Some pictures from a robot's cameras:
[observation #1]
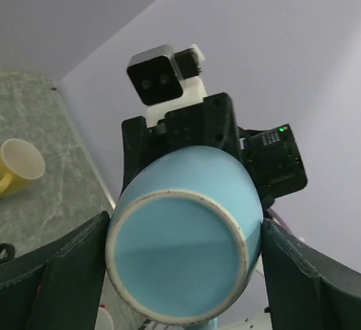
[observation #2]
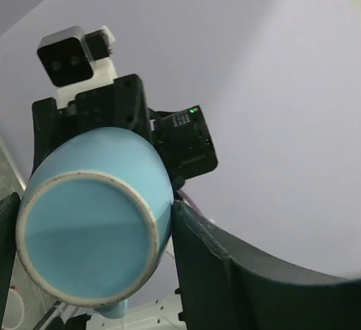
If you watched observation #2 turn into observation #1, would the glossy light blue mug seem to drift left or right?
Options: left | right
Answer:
right
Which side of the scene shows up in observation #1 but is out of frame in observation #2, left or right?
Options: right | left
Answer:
left
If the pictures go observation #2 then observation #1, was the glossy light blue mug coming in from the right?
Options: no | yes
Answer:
no
